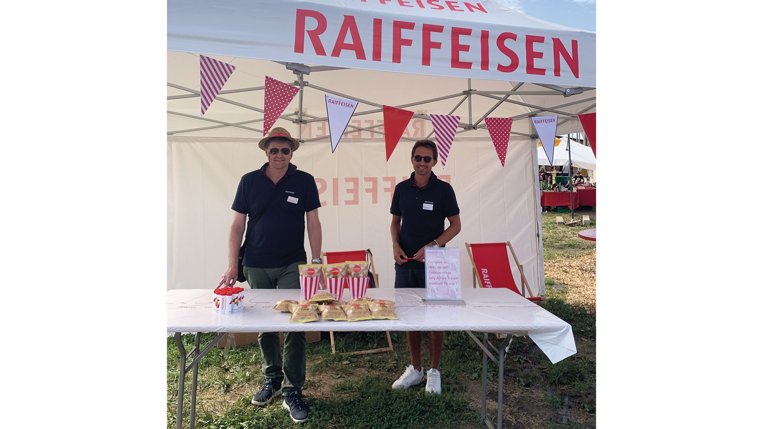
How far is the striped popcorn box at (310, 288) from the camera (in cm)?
235.7
